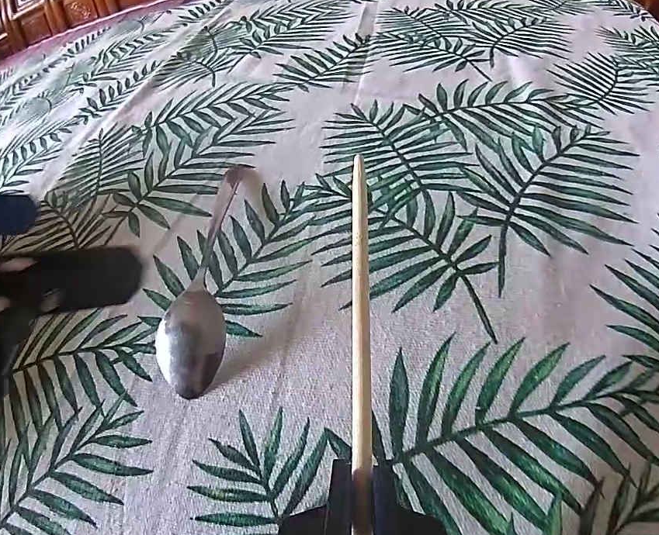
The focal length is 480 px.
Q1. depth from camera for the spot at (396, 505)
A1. Somewhere near 0.095 m.

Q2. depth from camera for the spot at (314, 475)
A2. Somewhere near 0.149 m.

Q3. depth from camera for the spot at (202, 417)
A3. Somewhere near 0.171 m.

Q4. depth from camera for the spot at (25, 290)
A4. Somewhere near 0.106 m.

